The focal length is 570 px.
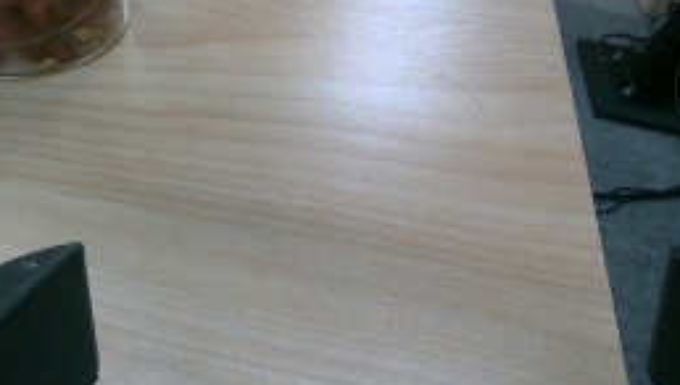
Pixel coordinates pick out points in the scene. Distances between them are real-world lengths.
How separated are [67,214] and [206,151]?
38 mm

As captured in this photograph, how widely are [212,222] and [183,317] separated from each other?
0.026 metres

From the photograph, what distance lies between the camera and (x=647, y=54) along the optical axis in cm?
132.4

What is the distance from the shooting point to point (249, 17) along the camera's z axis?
195mm

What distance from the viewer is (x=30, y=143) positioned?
0.471 feet

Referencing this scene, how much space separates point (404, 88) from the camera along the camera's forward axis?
0.600 ft

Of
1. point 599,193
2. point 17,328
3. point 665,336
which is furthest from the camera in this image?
point 599,193

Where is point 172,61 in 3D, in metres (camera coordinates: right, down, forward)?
(-0.051, -0.039, 0.173)

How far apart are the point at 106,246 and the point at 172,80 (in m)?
0.061

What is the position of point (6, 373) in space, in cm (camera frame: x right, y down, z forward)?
(-3.8, 2.0, 6.2)

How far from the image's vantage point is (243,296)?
12.5cm

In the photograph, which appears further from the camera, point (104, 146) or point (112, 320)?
point (104, 146)

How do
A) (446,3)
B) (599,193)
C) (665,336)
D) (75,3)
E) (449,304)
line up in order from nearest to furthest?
(665,336)
(449,304)
(75,3)
(446,3)
(599,193)

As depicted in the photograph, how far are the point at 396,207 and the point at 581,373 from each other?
0.058m

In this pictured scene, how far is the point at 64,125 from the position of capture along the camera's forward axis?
0.149 metres

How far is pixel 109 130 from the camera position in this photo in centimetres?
15.1

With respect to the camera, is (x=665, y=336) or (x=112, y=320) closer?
(x=665, y=336)

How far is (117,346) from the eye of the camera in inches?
4.42

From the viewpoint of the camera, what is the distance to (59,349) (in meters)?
0.073

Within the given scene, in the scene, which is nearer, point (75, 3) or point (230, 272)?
point (230, 272)

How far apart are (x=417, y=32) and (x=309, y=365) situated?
131 mm

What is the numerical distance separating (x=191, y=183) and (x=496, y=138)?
0.091 meters

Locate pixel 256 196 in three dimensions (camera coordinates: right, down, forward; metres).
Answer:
(-0.021, 0.001, 0.144)
